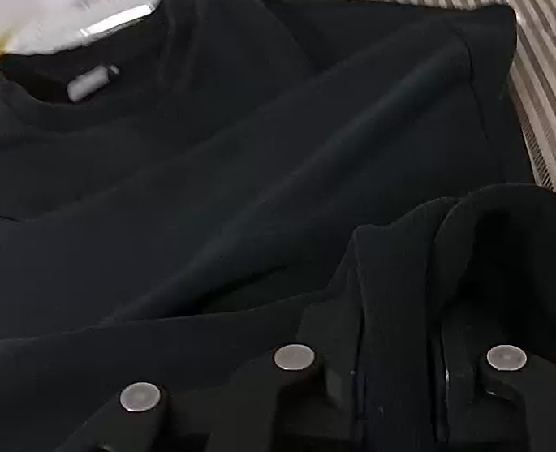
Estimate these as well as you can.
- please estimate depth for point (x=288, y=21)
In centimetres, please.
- about 26.6cm
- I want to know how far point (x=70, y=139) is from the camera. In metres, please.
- about 0.291m
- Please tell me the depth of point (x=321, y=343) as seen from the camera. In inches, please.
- about 3.6in
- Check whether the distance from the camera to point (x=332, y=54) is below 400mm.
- yes
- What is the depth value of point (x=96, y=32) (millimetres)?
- about 329mm
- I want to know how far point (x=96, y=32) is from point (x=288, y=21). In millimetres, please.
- about 156mm
